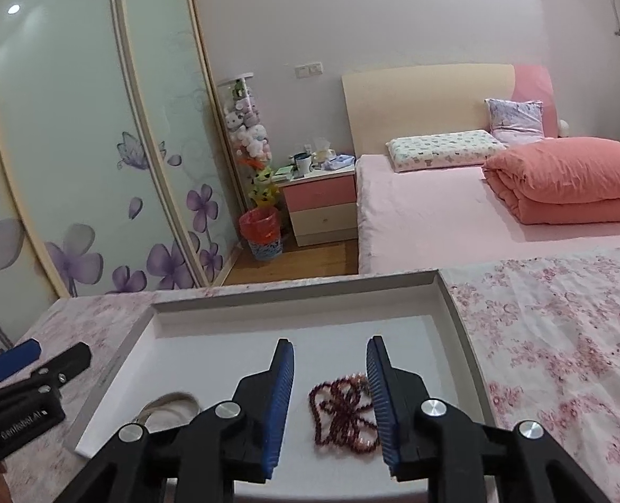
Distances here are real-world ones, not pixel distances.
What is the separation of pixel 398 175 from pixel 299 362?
1.51 meters

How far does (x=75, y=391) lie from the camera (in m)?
0.28

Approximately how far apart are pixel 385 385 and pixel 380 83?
2.11 meters

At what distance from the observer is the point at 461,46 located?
1663mm

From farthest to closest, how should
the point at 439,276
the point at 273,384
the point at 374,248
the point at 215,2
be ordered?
the point at 215,2 → the point at 374,248 → the point at 439,276 → the point at 273,384

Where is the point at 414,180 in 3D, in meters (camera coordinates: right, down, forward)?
(0.502, -0.346, 1.502)

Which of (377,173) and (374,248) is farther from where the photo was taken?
(377,173)

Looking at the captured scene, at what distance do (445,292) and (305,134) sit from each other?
6.677 ft

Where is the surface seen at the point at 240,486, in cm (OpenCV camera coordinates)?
(-5.0, 15.7, 17.5)

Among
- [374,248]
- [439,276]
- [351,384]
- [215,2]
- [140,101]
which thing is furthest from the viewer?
[215,2]

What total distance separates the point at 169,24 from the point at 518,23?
2262 mm

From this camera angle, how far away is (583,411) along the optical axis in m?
0.15

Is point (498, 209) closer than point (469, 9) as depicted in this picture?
Yes

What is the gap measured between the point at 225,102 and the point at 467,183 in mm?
1552

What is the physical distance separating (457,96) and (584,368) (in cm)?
207.0

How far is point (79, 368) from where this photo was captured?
16.0cm

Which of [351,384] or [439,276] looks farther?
[439,276]

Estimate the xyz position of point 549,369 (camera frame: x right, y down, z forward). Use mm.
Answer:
(188, 92, 194)

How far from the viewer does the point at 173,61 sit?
157.4 centimetres

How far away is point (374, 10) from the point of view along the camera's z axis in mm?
1654

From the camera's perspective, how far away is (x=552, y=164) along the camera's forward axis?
0.86 metres

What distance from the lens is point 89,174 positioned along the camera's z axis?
103.3 centimetres

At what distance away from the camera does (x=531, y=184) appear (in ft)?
2.85
